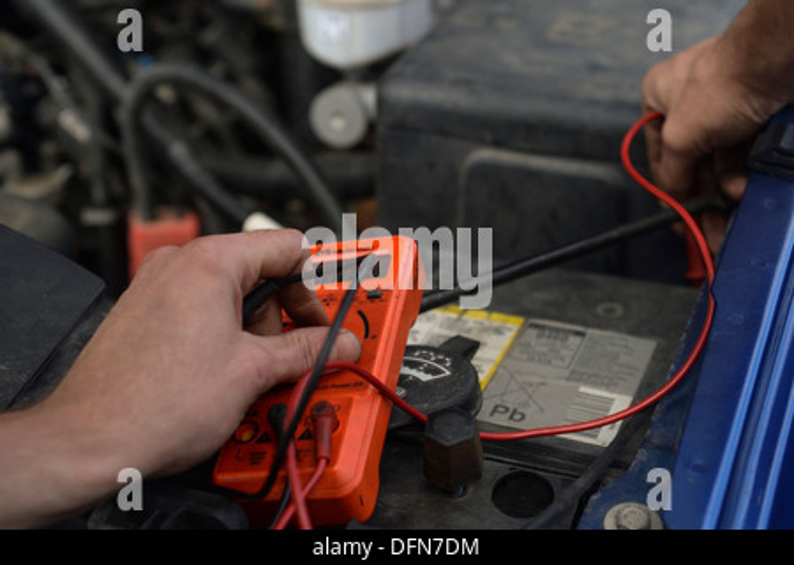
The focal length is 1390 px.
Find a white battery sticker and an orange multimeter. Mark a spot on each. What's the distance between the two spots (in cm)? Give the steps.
White battery sticker: at (567, 378), depth ≈ 63.7 cm
Orange multimeter: at (337, 389), depth ≈ 56.5 cm
Offset across the image ≈ 10.2 cm
Depth offset = 63.7 - 56.5 = 7.2 cm
Distance = √(offset across the image² + depth offset²) = √(10.2² + 7.2²) = 12.5 cm
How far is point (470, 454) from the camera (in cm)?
54.5
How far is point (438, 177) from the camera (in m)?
0.845
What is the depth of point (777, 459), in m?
0.527
